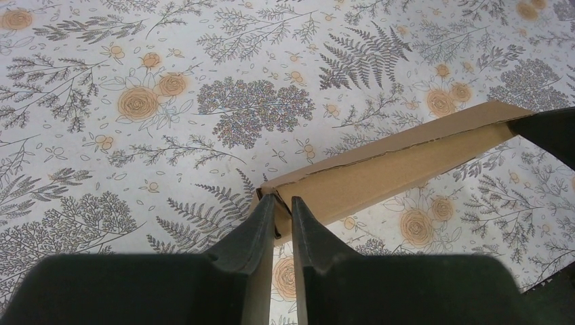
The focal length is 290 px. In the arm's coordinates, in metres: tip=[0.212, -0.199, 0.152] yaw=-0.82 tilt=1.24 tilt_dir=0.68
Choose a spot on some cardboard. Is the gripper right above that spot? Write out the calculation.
Cardboard: pixel (342, 184)
Spot straight below the gripper: (281, 205)
Error right in the picture ≈ 0.036 m
Error up in the picture ≈ 0.015 m
Picture right, in the arm's axes = (cos(yaw), sin(yaw)) = (cos(-0.82), sin(-0.82)) = (0.682, -0.731)
Picture up, in the arm's axes = (-sin(yaw), cos(yaw)) = (0.731, 0.682)
Move = error right · picture right + error up · picture up = 0.036 · (0.682, -0.731) + 0.015 · (0.731, 0.682) = (0.036, -0.016) m
Target = tip + move = (0.212, -0.199) + (0.036, -0.016) = (0.248, -0.215) m
Length of the move = √(0.036² + (-0.016)²) = 0.039 m
Lined up (within 0.02 m)? 0.039 ≥ 0.02, so no
